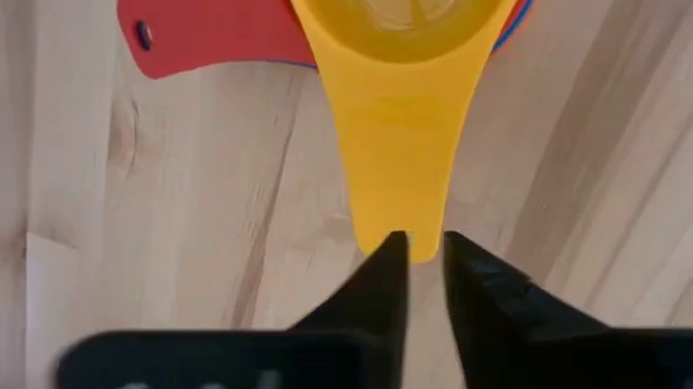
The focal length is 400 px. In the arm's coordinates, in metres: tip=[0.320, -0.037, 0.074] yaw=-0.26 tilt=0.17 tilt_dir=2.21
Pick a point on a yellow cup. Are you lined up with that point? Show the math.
Yellow cup: pixel (371, 1)
Spot straight below the gripper: (429, 234)
Error right in the picture ≈ -0.018 m
Error up in the picture ≈ 0.065 m
Picture right, in the arm's axes = (cos(yaw), sin(yaw)) = (cos(-0.26), sin(-0.26)) = (0.966, -0.257)
Picture up, in the arm's axes = (-sin(yaw), cos(yaw)) = (0.257, 0.966)
Move = error right × picture right + error up × picture up = -0.018 × (0.966, -0.257) + 0.065 × (0.257, 0.966) = (-0.001, 0.067) m
Target = tip + move = (0.320, -0.037) + (-0.001, 0.067) = (0.319, 0.030) m
Length of the move = √((-0.001)² + 0.067²) = 0.067 m
Lined up (within 0.02 m)? 0.067 ≥ 0.02, so no
